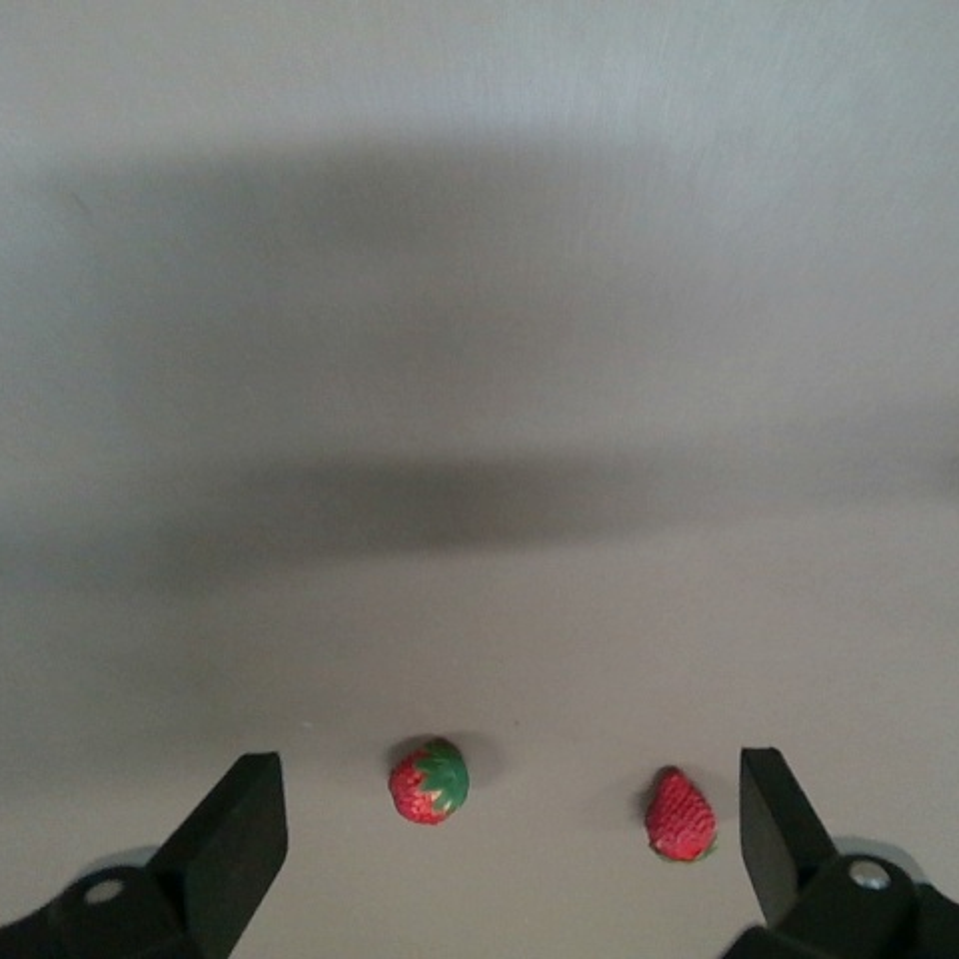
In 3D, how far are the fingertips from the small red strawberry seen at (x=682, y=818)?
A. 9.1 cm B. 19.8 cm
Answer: B
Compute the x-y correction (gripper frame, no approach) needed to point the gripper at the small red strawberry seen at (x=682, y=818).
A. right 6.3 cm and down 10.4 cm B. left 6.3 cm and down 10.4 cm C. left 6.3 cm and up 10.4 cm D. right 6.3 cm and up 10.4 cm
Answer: A
